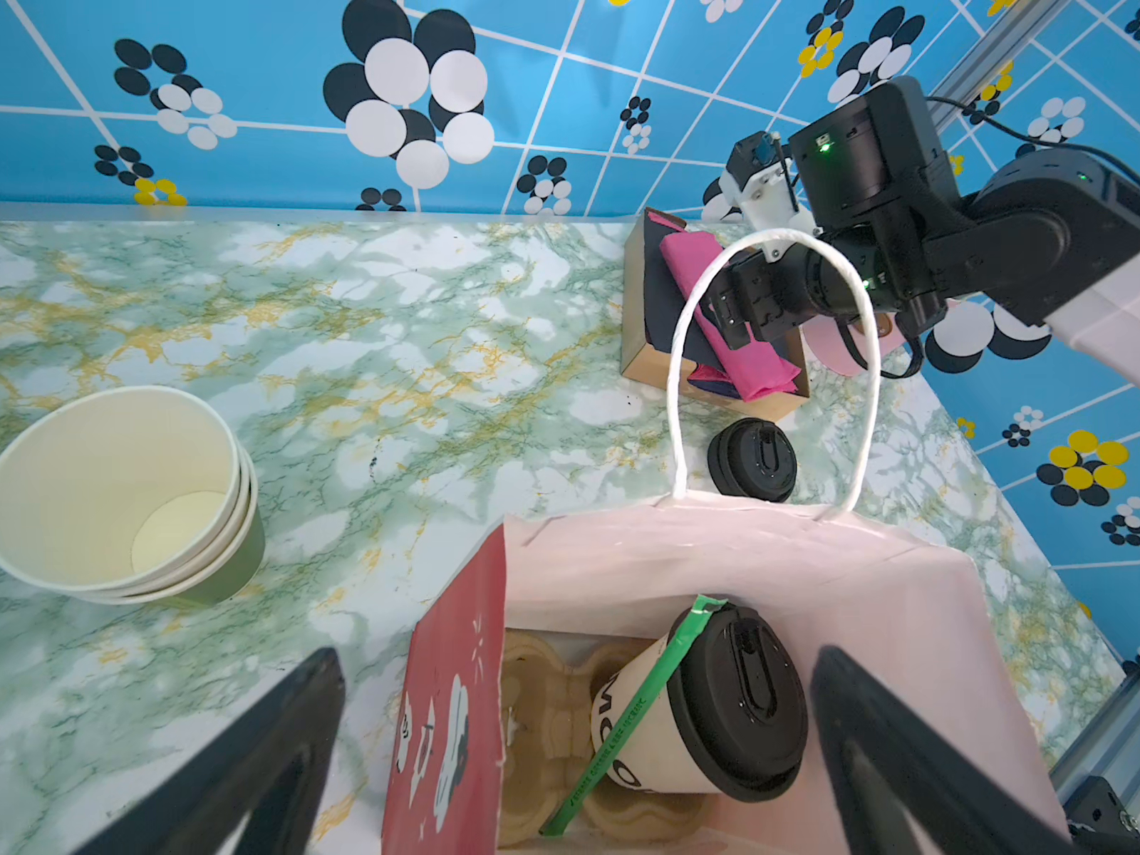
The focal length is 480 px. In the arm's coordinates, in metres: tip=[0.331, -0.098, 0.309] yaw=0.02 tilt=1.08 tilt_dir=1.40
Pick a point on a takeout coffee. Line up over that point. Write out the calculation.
Takeout coffee: at (697, 711)
Spot straight below the gripper: (425, 715)
Error right in the image ≈ 0.116 m
Error up in the image ≈ -0.002 m
Image right, in the arm's axes = (cos(yaw), sin(yaw)) = (cos(0.02), sin(0.02)) = (1.000, 0.020)
Image up, in the arm's axes = (-sin(yaw), cos(yaw)) = (-0.020, 1.000)
Move = error right × image right + error up × image up = 0.116 × (1.000, 0.020) + (-0.002) × (-0.020, 1.000) = (0.116, 0.000) m
Goal = tip + move = (0.331, -0.098) + (0.116, 0.000) = (0.447, -0.098) m
Distance to move = √(0.116² + 0.000²) = 0.116 m
Lined up already (within 0.02 m)? 0.116 ≥ 0.02, so no
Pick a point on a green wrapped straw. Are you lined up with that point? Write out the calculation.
Green wrapped straw: at (631, 711)
Spot straight below the gripper: (425, 715)
Error right in the image ≈ 0.093 m
Error up in the image ≈ -0.002 m
Image right, in the arm's axes = (cos(yaw), sin(yaw)) = (cos(0.02), sin(0.02)) = (1.000, 0.020)
Image up, in the arm's axes = (-sin(yaw), cos(yaw)) = (-0.020, 1.000)
Move = error right × image right + error up × image up = 0.093 × (1.000, 0.020) + (-0.002) × (-0.020, 1.000) = (0.093, 0.000) m
Goal = tip + move = (0.331, -0.098) + (0.093, 0.000) = (0.424, -0.098) m
Distance to move = √(0.093² + 0.000²) = 0.093 m
Lined up (within 0.02 m)? 0.093 ≥ 0.02, so no
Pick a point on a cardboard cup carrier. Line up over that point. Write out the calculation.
Cardboard cup carrier: at (549, 739)
Spot straight below the gripper: (425, 715)
Error right in the image ≈ 0.077 m
Error up in the image ≈ -0.014 m
Image right, in the arm's axes = (cos(yaw), sin(yaw)) = (cos(0.02), sin(0.02)) = (1.000, 0.020)
Image up, in the arm's axes = (-sin(yaw), cos(yaw)) = (-0.020, 1.000)
Move = error right × image right + error up × image up = 0.077 × (1.000, 0.020) + (-0.014) × (-0.020, 1.000) = (0.077, -0.012) m
Goal = tip + move = (0.331, -0.098) + (0.077, -0.012) = (0.408, -0.110) m
Distance to move = √(0.077² + (-0.012)²) = 0.078 m
Lined up already (within 0.02 m)? 0.078 ≥ 0.02, so no
